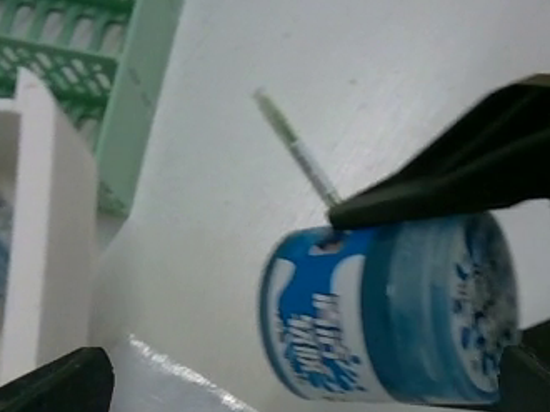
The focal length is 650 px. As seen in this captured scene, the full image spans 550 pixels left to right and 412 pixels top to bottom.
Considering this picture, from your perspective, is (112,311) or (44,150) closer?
(44,150)

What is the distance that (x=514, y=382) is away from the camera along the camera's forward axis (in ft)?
0.434

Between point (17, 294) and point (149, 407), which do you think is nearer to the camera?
point (17, 294)

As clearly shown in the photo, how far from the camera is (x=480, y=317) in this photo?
7.48 inches

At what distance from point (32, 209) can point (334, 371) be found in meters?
0.142

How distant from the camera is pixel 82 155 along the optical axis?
0.322 meters

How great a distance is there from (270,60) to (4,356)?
0.341 meters

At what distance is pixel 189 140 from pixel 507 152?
14.41 inches

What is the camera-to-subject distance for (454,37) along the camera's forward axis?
0.534 metres

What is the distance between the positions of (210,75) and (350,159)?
0.419ft

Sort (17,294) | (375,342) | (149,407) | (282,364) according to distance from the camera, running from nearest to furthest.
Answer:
1. (375,342)
2. (282,364)
3. (17,294)
4. (149,407)

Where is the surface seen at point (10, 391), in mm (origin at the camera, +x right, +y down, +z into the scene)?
(-47, 33, 115)

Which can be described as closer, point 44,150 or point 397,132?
point 44,150

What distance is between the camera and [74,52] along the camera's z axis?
445mm

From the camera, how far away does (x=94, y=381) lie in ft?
0.464

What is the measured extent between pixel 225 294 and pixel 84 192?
7.18 inches

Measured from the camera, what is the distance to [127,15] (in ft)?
1.764

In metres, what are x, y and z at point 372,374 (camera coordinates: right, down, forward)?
(0.030, 0.052, 0.194)

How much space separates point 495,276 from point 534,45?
38.6 cm

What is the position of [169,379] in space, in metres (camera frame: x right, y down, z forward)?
(-0.076, 0.124, 0.462)

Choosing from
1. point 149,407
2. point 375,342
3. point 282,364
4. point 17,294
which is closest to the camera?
point 375,342

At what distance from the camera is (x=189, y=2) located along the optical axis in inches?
21.58

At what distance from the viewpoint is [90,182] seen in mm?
332
